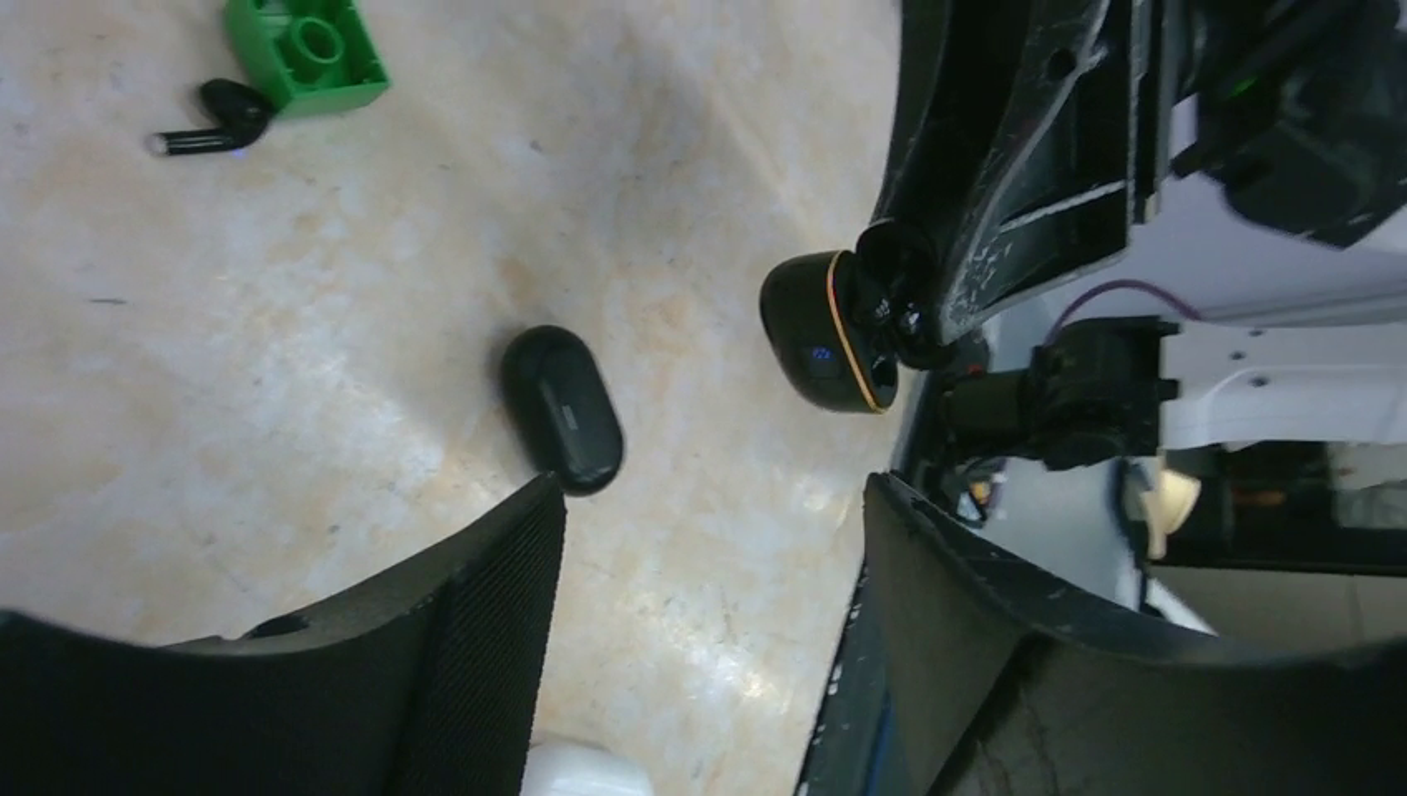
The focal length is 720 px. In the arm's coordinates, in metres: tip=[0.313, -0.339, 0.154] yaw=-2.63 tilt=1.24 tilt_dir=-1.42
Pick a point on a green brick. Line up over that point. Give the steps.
Green brick: pixel (301, 40)
Where the gripper would land: (425, 514)
Gap right in the picture ≈ -0.062 m
Gap up in the picture ≈ 0.135 m
Picture right, in the arm's axes = (cos(yaw), sin(yaw)) = (cos(-2.63), sin(-2.63)) = (-0.872, -0.490)
Picture up, in the arm's axes = (-sin(yaw), cos(yaw)) = (0.490, -0.872)
Move = gap right · picture right + gap up · picture up = -0.062 · (-0.872, -0.490) + 0.135 · (0.490, -0.872) = (0.120, -0.087) m
New position = tip + move = (0.313, -0.339) + (0.120, -0.087) = (0.433, -0.426) m
Distance to move = √(0.120² + (-0.087)²) = 0.148 m
Already lined up (within 0.02 m)? 0.148 ≥ 0.02, so no
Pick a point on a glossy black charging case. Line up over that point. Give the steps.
Glossy black charging case: pixel (555, 388)
Where the gripper would land: (425, 514)
Gap right in the picture ≈ 0.034 m
Gap up in the picture ≈ 0.045 m
Picture right, in the arm's axes = (cos(yaw), sin(yaw)) = (cos(-2.63), sin(-2.63)) = (-0.872, -0.490)
Picture up, in the arm's axes = (-sin(yaw), cos(yaw)) = (0.490, -0.872)
Move = gap right · picture right + gap up · picture up = 0.034 · (-0.872, -0.490) + 0.045 · (0.490, -0.872) = (-0.008, -0.056) m
New position = tip + move = (0.313, -0.339) + (-0.008, -0.056) = (0.305, -0.395) m
Distance to move = √((-0.008)² + (-0.056)²) = 0.057 m
Already lined up (within 0.02 m)? 0.057 ≥ 0.02, so no
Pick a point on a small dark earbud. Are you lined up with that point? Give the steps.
Small dark earbud: pixel (236, 106)
Where the gripper would land: (425, 514)
Gap right in the picture ≈ -0.073 m
Gap up in the picture ≈ 0.113 m
Picture right, in the arm's axes = (cos(yaw), sin(yaw)) = (cos(-2.63), sin(-2.63)) = (-0.872, -0.490)
Picture up, in the arm's axes = (-sin(yaw), cos(yaw)) = (0.490, -0.872)
Move = gap right · picture right + gap up · picture up = -0.073 · (-0.872, -0.490) + 0.113 · (0.490, -0.872) = (0.119, -0.063) m
New position = tip + move = (0.313, -0.339) + (0.119, -0.063) = (0.432, -0.402) m
Distance to move = √(0.119² + (-0.063)²) = 0.135 m
Lined up (within 0.02 m)? 0.135 ≥ 0.02, so no
